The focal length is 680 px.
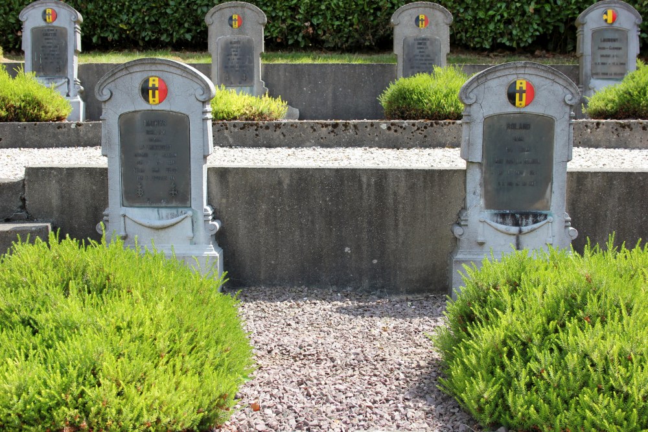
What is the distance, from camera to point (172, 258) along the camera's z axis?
406 cm

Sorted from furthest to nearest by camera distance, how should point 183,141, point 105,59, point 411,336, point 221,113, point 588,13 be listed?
point 105,59 → point 588,13 → point 221,113 → point 183,141 → point 411,336

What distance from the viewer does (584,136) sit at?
7453mm

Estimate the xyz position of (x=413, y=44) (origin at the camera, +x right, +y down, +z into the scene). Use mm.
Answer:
(1512, -2893, 11422)

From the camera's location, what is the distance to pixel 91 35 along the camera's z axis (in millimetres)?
15773

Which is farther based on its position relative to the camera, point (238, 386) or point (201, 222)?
point (201, 222)

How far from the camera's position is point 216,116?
8.16 meters

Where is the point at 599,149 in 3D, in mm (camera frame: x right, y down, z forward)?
(2959, -718, 7293)

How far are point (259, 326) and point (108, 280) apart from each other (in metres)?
1.47

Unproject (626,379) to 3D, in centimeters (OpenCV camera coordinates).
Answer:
(127, 69, 284)

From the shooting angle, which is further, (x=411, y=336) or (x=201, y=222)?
(x=201, y=222)

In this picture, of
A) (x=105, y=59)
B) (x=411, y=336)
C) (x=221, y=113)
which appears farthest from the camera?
(x=105, y=59)

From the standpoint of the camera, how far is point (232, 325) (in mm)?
3604

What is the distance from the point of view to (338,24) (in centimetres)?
1500

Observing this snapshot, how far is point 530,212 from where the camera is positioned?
5332mm

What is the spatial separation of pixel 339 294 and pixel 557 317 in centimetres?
258

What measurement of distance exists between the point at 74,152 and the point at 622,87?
21.6 ft

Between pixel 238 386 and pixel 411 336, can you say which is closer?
pixel 238 386

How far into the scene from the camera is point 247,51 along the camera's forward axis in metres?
11.5

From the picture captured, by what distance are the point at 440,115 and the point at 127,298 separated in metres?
5.60

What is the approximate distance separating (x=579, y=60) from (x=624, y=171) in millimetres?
6945

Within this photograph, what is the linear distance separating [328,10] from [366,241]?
34.3 feet

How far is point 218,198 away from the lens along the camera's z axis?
5.65 m
